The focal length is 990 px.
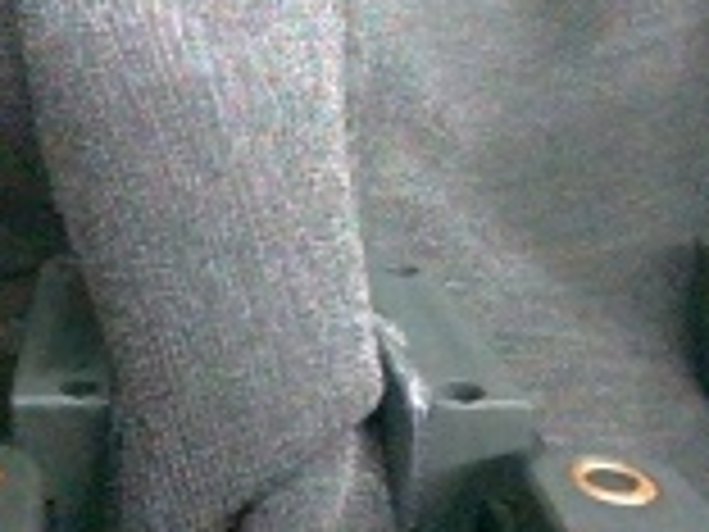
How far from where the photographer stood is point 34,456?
76 mm

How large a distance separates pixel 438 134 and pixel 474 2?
0.085 ft

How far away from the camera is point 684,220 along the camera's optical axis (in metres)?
0.155

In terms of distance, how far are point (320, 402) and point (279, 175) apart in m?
0.018

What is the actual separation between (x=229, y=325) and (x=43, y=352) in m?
0.019

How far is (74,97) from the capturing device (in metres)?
0.074

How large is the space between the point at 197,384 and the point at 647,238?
0.097 meters

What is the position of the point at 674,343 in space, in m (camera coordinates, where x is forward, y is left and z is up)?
(0.144, -0.042, -0.011)

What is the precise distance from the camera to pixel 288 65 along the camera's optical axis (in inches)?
3.20

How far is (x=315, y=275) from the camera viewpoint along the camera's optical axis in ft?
0.255

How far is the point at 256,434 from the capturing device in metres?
0.075

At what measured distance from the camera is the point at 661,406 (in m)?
0.135

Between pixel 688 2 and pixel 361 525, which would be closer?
pixel 361 525

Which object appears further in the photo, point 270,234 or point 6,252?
point 6,252

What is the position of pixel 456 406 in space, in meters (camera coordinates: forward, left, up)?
(0.079, -0.007, -0.011)

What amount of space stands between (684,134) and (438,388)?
92 mm

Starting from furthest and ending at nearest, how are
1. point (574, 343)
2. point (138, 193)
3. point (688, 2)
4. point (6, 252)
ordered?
point (688, 2), point (574, 343), point (6, 252), point (138, 193)

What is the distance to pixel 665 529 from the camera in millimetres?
72

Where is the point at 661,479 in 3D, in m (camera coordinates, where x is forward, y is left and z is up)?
(0.079, -0.022, -0.016)

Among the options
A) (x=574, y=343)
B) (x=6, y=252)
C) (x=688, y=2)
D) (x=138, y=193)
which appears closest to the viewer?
(x=138, y=193)

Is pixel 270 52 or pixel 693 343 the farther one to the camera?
pixel 693 343

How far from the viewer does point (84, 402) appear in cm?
7.5
